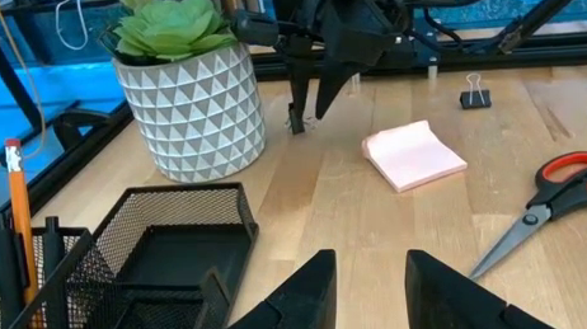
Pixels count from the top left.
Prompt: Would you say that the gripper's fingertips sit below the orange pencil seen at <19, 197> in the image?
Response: Yes.

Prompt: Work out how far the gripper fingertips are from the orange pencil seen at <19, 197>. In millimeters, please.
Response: Estimated at 211 millimetres.

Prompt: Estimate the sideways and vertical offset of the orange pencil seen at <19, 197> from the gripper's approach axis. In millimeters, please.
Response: The gripper should go 177 millimetres left and 20 millimetres down.

